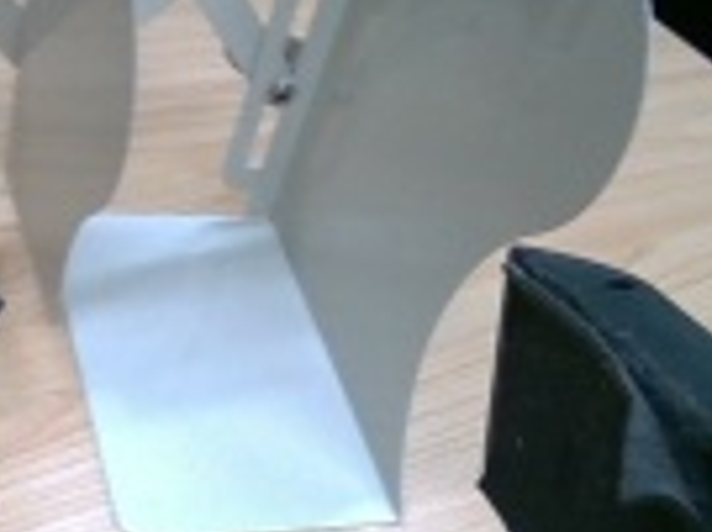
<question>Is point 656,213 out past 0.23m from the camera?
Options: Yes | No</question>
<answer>Yes</answer>
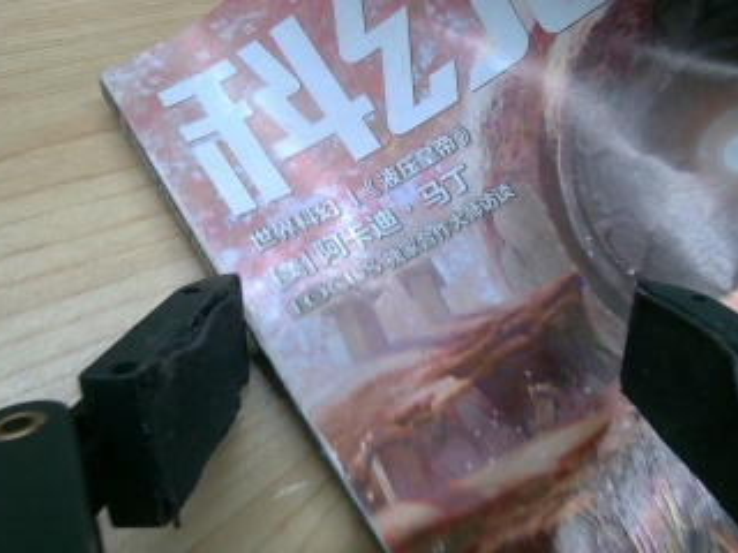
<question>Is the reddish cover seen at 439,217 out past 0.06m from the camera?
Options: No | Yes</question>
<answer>Yes</answer>
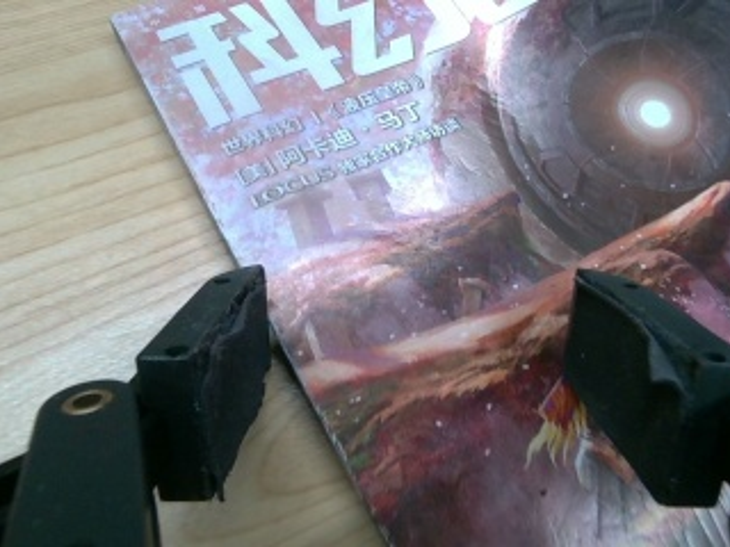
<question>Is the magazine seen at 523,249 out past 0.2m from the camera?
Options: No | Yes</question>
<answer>No</answer>
